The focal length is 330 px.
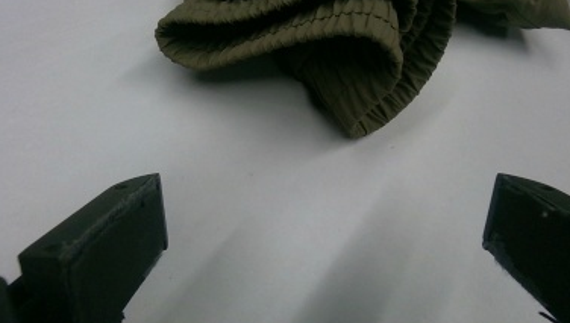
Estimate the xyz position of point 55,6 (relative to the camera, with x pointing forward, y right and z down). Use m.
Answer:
(0.190, -0.130, -0.088)

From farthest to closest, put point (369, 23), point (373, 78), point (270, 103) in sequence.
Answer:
point (270, 103), point (373, 78), point (369, 23)

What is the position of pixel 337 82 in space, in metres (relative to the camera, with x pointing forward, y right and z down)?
(0.149, 0.024, -0.036)

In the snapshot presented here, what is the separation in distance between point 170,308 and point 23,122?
0.343ft

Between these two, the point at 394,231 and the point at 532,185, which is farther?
the point at 394,231

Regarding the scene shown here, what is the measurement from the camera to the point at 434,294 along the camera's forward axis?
129mm

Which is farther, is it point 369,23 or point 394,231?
point 394,231

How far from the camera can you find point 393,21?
0.400 ft

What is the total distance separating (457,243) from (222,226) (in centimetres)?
10.3

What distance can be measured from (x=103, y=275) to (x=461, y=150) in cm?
17.6

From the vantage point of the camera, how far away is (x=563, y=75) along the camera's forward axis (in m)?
0.238

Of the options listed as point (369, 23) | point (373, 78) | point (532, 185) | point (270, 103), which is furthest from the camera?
point (270, 103)

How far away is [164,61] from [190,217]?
94mm

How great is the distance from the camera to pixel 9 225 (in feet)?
0.392

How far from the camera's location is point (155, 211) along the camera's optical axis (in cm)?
8.1

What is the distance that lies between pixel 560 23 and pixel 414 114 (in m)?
0.157

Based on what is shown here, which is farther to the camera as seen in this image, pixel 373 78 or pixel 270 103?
pixel 270 103

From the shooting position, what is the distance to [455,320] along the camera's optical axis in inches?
4.91

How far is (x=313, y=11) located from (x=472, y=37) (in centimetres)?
17.8

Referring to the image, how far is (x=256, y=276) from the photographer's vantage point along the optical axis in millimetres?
123

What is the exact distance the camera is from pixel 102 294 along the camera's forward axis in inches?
2.44

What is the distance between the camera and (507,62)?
0.235 meters

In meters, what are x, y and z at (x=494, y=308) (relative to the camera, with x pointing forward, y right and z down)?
(0.130, 0.086, 0.060)
